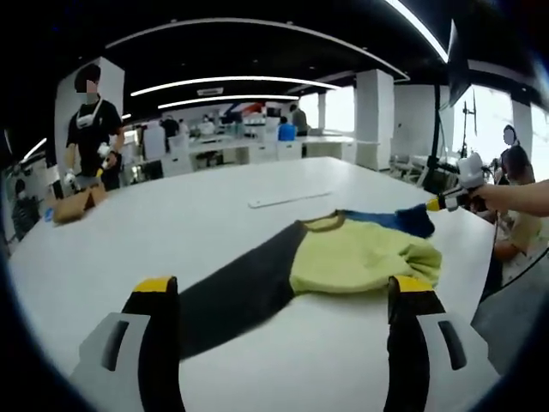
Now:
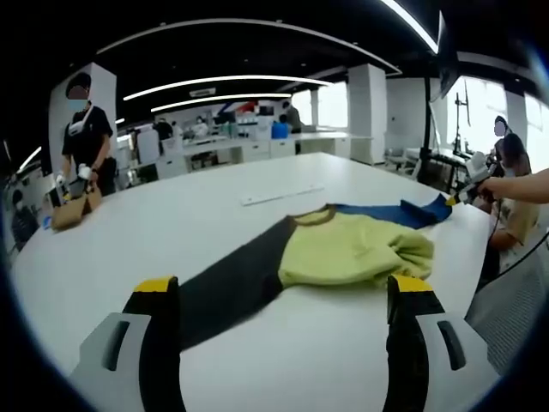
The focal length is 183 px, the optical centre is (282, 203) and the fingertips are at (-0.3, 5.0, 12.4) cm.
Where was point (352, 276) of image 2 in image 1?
[364, 285]
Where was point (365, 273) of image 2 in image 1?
[376, 282]
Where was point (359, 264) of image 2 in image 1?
[370, 273]
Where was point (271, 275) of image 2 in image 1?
[282, 281]
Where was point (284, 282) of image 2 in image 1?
[295, 289]
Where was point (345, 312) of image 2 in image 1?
[356, 321]
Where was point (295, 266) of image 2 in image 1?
[306, 273]
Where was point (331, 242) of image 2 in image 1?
[341, 249]
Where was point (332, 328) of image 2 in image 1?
[343, 336]
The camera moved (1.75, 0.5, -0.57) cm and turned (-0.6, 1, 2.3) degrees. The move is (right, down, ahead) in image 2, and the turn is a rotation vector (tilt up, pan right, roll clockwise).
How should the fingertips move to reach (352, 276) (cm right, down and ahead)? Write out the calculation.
Match in image 1: (364, 285)
Lens distortion: too large to triangulate
Estimated depth ≈ 22.3 cm
Right of the camera ≈ 9.7 cm
Down from the camera ≈ 10.1 cm
From the fingertips = (right, down, depth) - fingertips = (9.7, 10.1, 22.3) - (-0.3, 5.0, 12.4) = (10.0, 5.1, 9.9) cm
Between the fingers? no
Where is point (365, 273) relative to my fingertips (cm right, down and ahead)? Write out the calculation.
Match in image 1: (376, 282)
Lens distortion: too large to triangulate
Estimated depth ≈ 22.0 cm
Right of the camera ≈ 11.6 cm
Down from the camera ≈ 9.7 cm
From the fingertips = (right, down, depth) - fingertips = (11.6, 9.7, 22.0) - (-0.3, 5.0, 12.4) = (11.9, 4.7, 9.6) cm
Between the fingers? no
